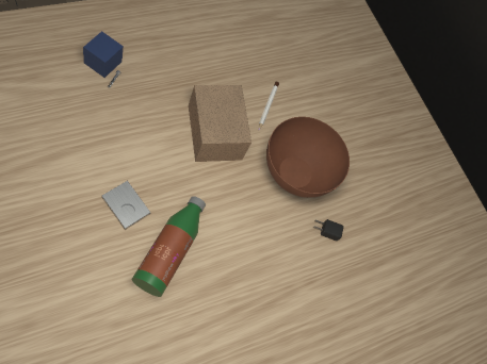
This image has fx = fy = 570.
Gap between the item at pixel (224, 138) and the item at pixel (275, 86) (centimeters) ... 4
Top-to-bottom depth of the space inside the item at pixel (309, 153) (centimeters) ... 8
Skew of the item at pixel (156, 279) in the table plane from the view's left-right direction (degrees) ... 63
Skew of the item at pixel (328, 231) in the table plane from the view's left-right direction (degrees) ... 16
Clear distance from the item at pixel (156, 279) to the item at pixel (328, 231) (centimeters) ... 20
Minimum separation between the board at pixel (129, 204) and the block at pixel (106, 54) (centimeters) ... 22
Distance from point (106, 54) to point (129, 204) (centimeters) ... 29
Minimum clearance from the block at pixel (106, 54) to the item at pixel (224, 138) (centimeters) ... 16
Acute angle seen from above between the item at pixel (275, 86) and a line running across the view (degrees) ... 71
